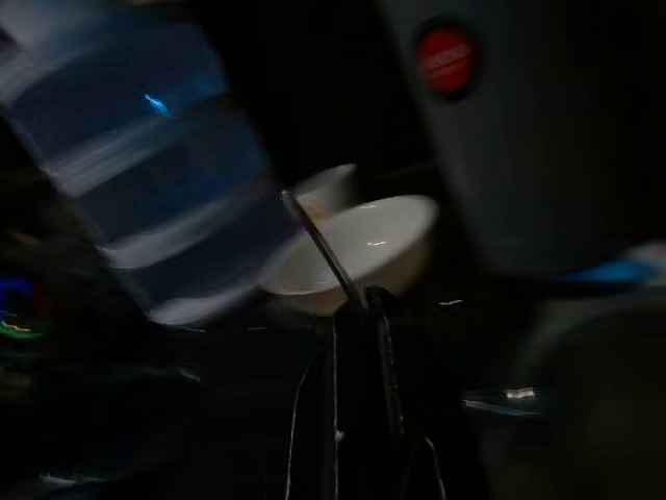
Input: Between the spot at [520, 90] and the spot at [430, 234], which is nearer the lens? Return JSON.
Output: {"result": "spot at [520, 90]"}
Input: Between the spot at [347, 325] and the spot at [542, 156], which is nearer the lens? Return JSON.
Output: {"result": "spot at [347, 325]"}
Input: Between the spot at [425, 70] and the spot at [187, 245], which is nearer the lens? Return JSON.
Output: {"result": "spot at [425, 70]"}
Input: Could you estimate how far the spot at [517, 58] is from the camera? (Unit: cm) Return JSON.
Output: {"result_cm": 21.2}
Input: how far away is the spot at [517, 58] from the spot at [425, 70]
(Unit: cm) Return JSON.
Output: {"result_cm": 4.9}
